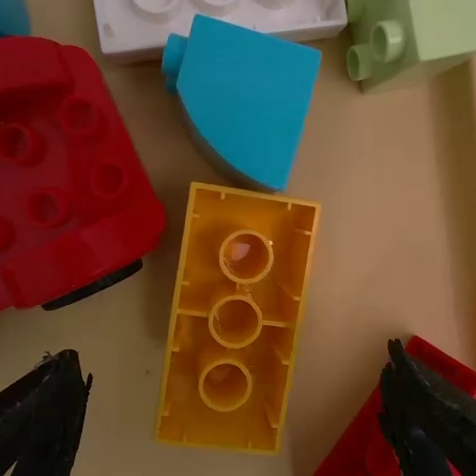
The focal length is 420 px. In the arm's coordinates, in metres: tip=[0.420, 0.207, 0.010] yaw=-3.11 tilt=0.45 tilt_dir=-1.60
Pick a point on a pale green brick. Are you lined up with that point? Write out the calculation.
Pale green brick: pixel (433, 17)
Where the gripper would land: (229, 360)
Offset right in the image ≈ 0.048 m
Offset up in the image ≈ 0.083 m
Image right, in the arm's axes = (cos(yaw), sin(yaw)) = (cos(-3.11), sin(-3.11)) = (-1.000, -0.032)
Image up, in the arm's axes = (-sin(yaw), cos(yaw)) = (0.032, -1.000)
Move = offset right · image right + offset up · image up = 0.048 · (-1.000, -0.032) + 0.083 · (0.032, -1.000) = (-0.045, -0.085) m
New position = tip + move = (0.420, 0.207) + (-0.045, -0.085) = (0.375, 0.122) m
Length of the move = √((-0.045)² + (-0.085)²) = 0.096 m
Lined up (within 0.02 m)? 0.096 ≥ 0.02, so no
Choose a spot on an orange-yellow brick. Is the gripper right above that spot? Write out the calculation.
Orange-yellow brick: pixel (235, 321)
Where the gripper would land: (229, 360)
Offset right in the image ≈ 0.001 m
Offset up in the image ≈ 0.009 m
Image right, in the arm's axes = (cos(yaw), sin(yaw)) = (cos(-3.11), sin(-3.11)) = (-1.000, -0.032)
Image up, in the arm's axes = (-sin(yaw), cos(yaw)) = (0.032, -1.000)
Move = offset right · image right + offset up · image up = 0.001 · (-1.000, -0.032) + 0.009 · (0.032, -1.000) = (-0.001, -0.009) m
New position = tip + move = (0.420, 0.207) + (-0.001, -0.009) = (0.419, 0.198) m
Length of the move = √((-0.001)² + (-0.009)²) = 0.009 m
Lined up (within 0.02 m)? 0.009 < 0.02, so yes
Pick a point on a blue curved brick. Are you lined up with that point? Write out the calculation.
Blue curved brick: pixel (251, 95)
Where the gripper would land: (229, 360)
Offset right in the image ≈ 0.005 m
Offset up in the image ≈ 0.064 m
Image right, in the arm's axes = (cos(yaw), sin(yaw)) = (cos(-3.11), sin(-3.11)) = (-1.000, -0.032)
Image up, in the arm's axes = (-sin(yaw), cos(yaw)) = (0.032, -1.000)
Move = offset right · image right + offset up · image up = 0.005 · (-1.000, -0.032) + 0.064 · (0.032, -1.000) = (-0.003, -0.064) m
New position = tip + move = (0.420, 0.207) + (-0.003, -0.064) = (0.417, 0.143) m
Length of the move = √((-0.003)² + (-0.064)²) = 0.064 m
Lined up (within 0.02 m)? 0.064 ≥ 0.02, so no
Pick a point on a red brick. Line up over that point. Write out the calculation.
Red brick: pixel (358, 433)
Where the gripper would land: (229, 360)
Offset right in the image ≈ 0.040 m
Offset up in the image ≈ -0.030 m
Image right, in the arm's axes = (cos(yaw), sin(yaw)) = (cos(-3.11), sin(-3.11)) = (-1.000, -0.032)
Image up, in the arm's axes = (-sin(yaw), cos(yaw)) = (0.032, -1.000)
Move = offset right · image right + offset up · image up = 0.040 · (-1.000, -0.032) + (-0.030) · (0.032, -1.000) = (-0.041, 0.029) m
New position = tip + move = (0.420, 0.207) + (-0.041, 0.029) = (0.379, 0.236) m
Length of the move = √((-0.041)² + 0.029²) = 0.050 m
Already lined up (within 0.02 m)? 0.050 ≥ 0.02, so no
